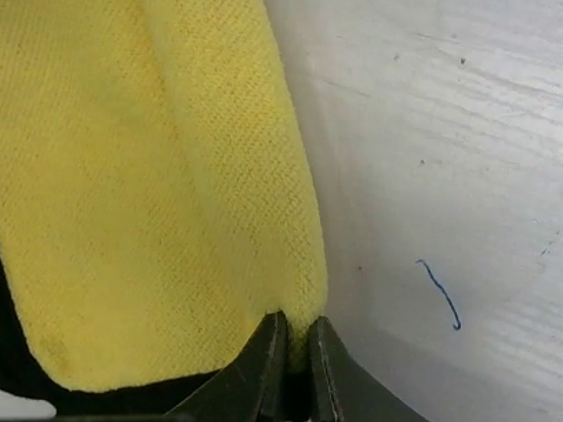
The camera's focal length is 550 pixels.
Are the camera and the spot at x=218, y=239 separated by more than 7cm? yes
Find which of the spot at x=244, y=151 and the spot at x=142, y=399 lies farther from the camera. Answer in a sentence. From the camera's viewpoint, the farther of the spot at x=244, y=151 and the spot at x=142, y=399 is the spot at x=142, y=399.
Between the spot at x=65, y=111 and the spot at x=244, y=151, what's the distance (cm)? Tell me briefly. The spot at x=65, y=111 and the spot at x=244, y=151 are 6.2cm apart.
